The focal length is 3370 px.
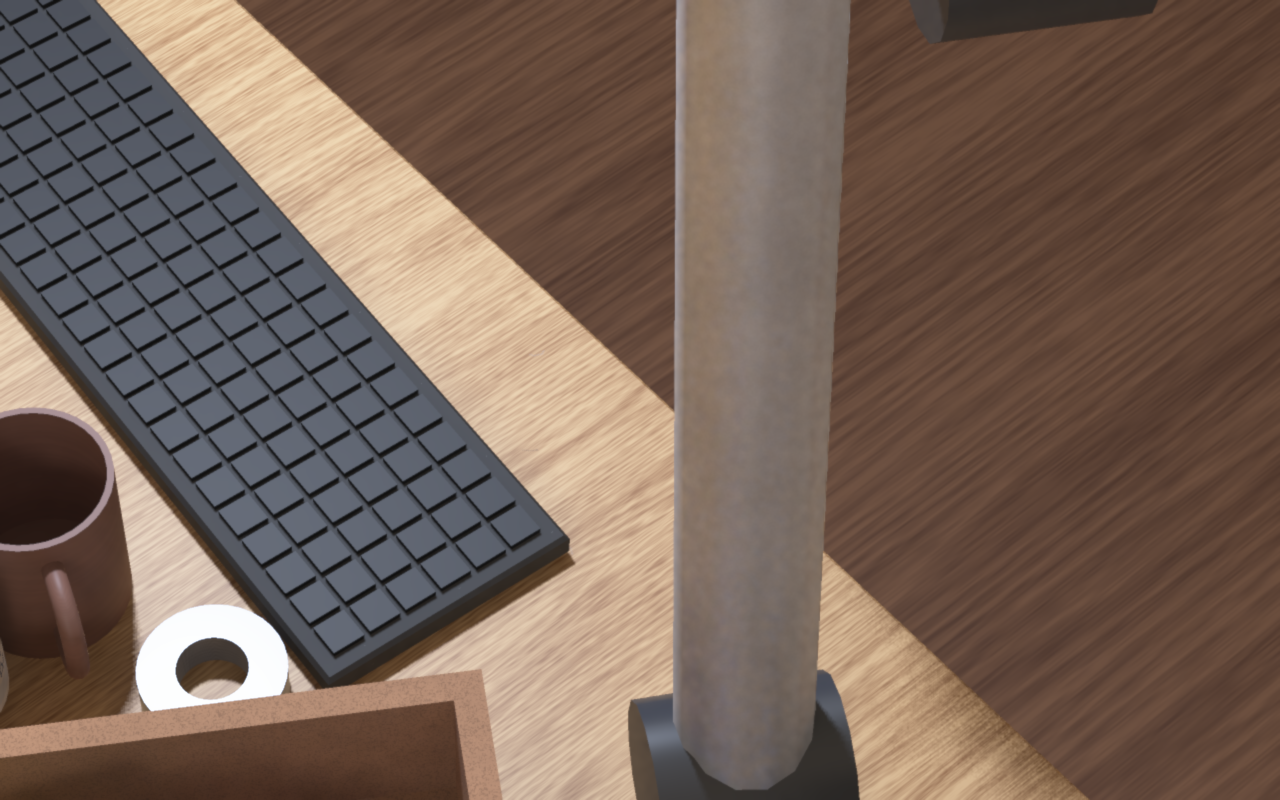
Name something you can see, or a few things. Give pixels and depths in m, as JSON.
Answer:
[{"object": "mug", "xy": [70, 569], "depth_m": 1.432}]

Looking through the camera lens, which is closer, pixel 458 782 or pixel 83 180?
pixel 458 782

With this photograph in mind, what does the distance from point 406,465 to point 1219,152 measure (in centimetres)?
129.9

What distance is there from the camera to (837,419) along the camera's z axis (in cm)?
250.8

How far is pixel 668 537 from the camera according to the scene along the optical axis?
1527 mm

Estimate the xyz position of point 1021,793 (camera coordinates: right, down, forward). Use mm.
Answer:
(165, 170, 1455)

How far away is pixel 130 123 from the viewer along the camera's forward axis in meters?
1.639

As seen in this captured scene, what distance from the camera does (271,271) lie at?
1591 millimetres

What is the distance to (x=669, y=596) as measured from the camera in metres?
1.509

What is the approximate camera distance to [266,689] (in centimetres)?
145.2

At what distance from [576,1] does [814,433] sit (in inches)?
63.37

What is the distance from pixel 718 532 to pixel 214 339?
433 mm

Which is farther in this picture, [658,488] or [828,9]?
[658,488]

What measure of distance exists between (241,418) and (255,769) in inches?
7.90

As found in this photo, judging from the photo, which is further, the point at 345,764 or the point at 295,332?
the point at 295,332

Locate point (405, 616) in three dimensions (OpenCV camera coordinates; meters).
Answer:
(-0.103, 0.095, 1.482)

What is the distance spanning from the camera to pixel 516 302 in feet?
5.260

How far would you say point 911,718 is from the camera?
147.5 centimetres
